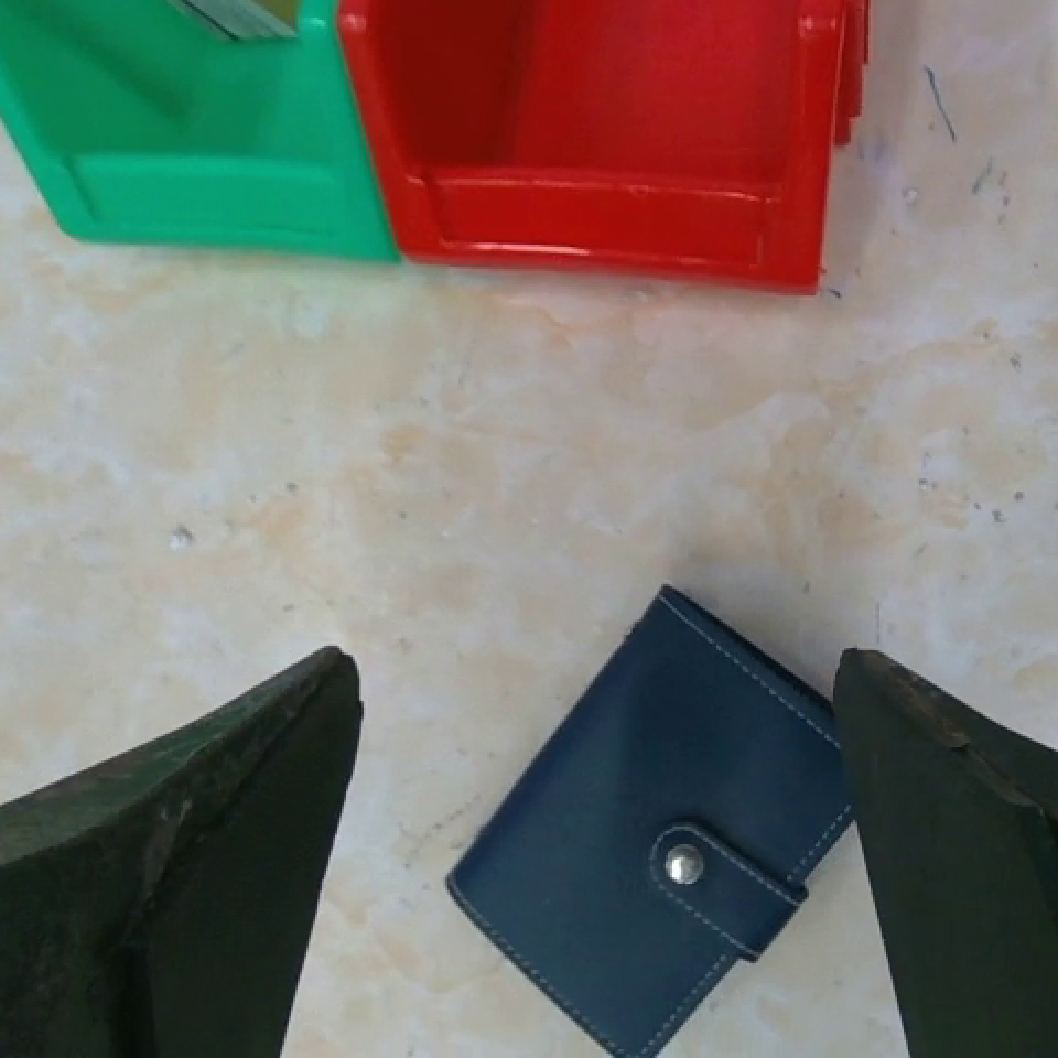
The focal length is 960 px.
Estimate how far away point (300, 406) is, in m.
0.310
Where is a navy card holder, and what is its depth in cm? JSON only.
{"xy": [675, 814], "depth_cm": 25.1}
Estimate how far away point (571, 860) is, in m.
0.255
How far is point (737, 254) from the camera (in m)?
0.245
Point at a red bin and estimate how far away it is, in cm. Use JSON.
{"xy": [602, 133], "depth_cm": 29.0}
